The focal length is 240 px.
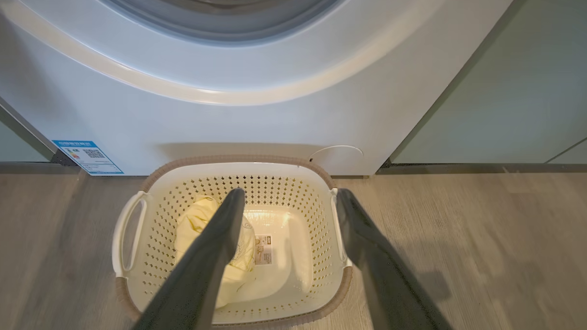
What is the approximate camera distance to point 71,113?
0.31m

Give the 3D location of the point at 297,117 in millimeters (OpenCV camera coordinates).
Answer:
(7, -69, 348)

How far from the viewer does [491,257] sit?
0.50 m

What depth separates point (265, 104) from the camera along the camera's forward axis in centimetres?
32.1

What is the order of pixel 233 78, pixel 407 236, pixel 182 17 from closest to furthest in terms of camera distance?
pixel 182 17 < pixel 233 78 < pixel 407 236

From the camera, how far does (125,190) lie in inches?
19.15

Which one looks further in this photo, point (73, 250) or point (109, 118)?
point (73, 250)

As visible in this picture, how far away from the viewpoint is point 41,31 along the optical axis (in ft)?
0.72

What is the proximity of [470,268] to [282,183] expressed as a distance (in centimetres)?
43.3

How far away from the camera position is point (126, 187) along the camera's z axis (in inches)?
19.28

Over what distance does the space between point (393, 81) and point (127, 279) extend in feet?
1.33

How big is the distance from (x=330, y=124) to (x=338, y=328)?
0.35m

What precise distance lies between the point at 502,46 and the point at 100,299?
2.273ft

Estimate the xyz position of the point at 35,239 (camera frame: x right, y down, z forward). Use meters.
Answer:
(-0.488, 0.141, 0.416)

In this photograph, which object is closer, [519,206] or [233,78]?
[233,78]

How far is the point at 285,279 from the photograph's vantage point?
0.42 m

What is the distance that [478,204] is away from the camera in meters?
0.57

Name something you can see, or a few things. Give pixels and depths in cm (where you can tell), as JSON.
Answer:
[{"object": "basket", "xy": [234, 160], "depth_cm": 37.9}, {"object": "clothes", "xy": [191, 231]}]
